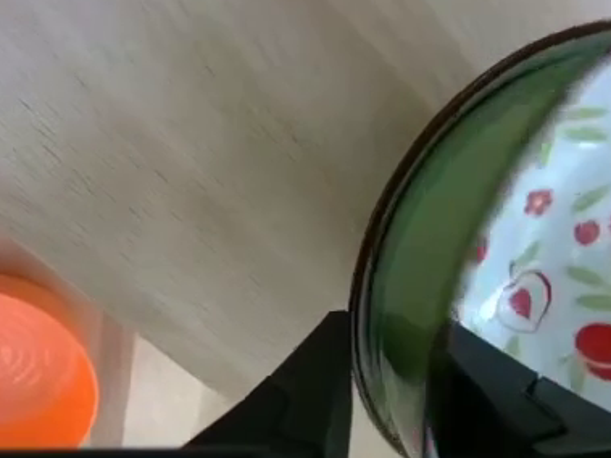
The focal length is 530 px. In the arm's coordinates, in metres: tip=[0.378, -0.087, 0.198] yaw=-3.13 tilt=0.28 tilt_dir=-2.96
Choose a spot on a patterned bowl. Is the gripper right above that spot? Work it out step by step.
Patterned bowl: at (590, 237)
Where the gripper would land: (327, 255)
Gap right in the picture ≈ 0.062 m
Gap up in the picture ≈ 0.012 m
Picture right, in the arm's axes = (cos(yaw), sin(yaw)) = (cos(-3.13), sin(-3.13)) = (-1.000, -0.012)
Picture up, in the arm's axes = (-sin(yaw), cos(yaw)) = (0.012, -1.000)
Move = gap right * picture right + gap up * picture up = 0.062 * (-1.000, -0.012) + 0.012 * (0.012, -1.000) = (-0.062, -0.013) m
New position = tip + move = (0.378, -0.087) + (-0.062, -0.013) = (0.316, -0.100) m
Length of the move = sqrt((-0.062)^2 + (-0.013)^2) = 0.063 m
Lined up (within 0.02 m)? 0.063 >= 0.02, so no
